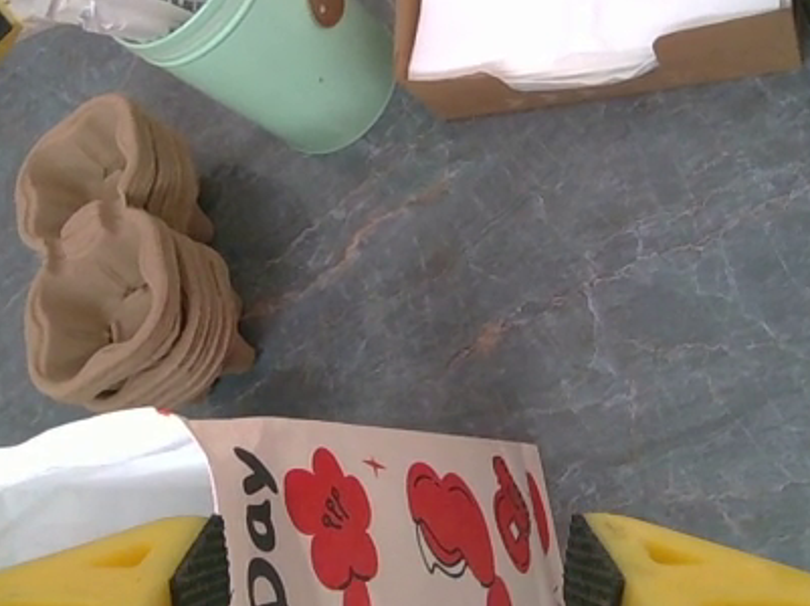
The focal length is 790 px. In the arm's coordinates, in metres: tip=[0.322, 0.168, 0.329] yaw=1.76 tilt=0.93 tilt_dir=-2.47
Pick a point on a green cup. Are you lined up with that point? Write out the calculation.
Green cup: pixel (283, 47)
Going straight down, the gripper lands at: (771, 530)
Gap right in the image ≈ -0.200 m
Gap up in the image ≈ 0.257 m
Image right, in the arm's axes = (cos(yaw), sin(yaw)) = (cos(1.76), sin(1.76)) = (-0.188, 0.982)
Image up, in the arm's axes = (-sin(yaw), cos(yaw)) = (-0.982, -0.188)
Move = gap right · image right + gap up · image up = -0.200 · (-0.188, 0.982) + 0.257 · (-0.982, -0.188) = (-0.215, -0.245) m
New position = tip + move = (0.322, 0.168) + (-0.215, -0.245) = (0.107, -0.077) m
Length of the move = √((-0.215)² + (-0.245)²) = 0.326 m
Lined up (within 0.02 m)? 0.326 ≥ 0.02, so no
